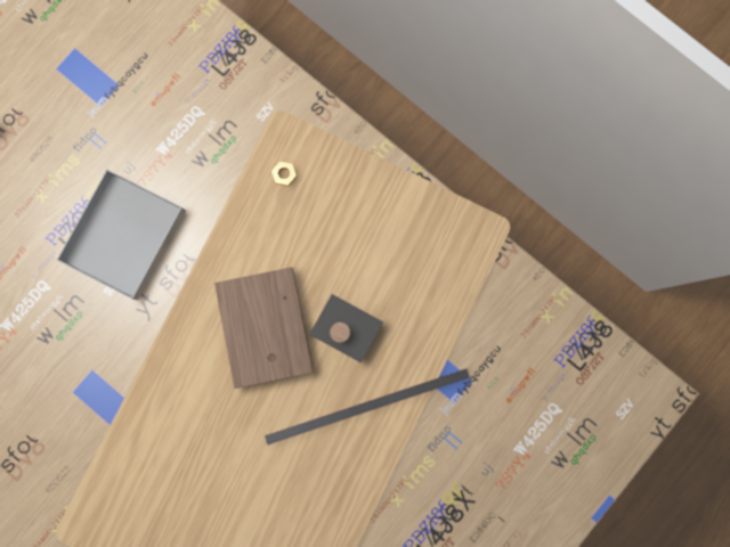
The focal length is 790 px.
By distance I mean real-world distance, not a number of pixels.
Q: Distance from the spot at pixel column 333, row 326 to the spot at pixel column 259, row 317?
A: 93 millimetres
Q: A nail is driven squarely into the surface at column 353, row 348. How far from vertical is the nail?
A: 0°
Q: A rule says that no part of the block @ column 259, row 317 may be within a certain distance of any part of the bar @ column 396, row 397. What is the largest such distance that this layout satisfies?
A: 54 millimetres
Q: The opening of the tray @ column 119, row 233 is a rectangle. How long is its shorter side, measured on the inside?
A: 101 millimetres
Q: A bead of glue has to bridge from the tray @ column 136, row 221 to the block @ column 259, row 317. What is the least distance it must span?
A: 79 millimetres
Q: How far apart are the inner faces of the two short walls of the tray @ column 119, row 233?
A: 124 millimetres
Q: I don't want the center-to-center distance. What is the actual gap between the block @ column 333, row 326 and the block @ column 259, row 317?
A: 4 millimetres
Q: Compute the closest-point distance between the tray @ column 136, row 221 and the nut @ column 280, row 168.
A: 117 millimetres
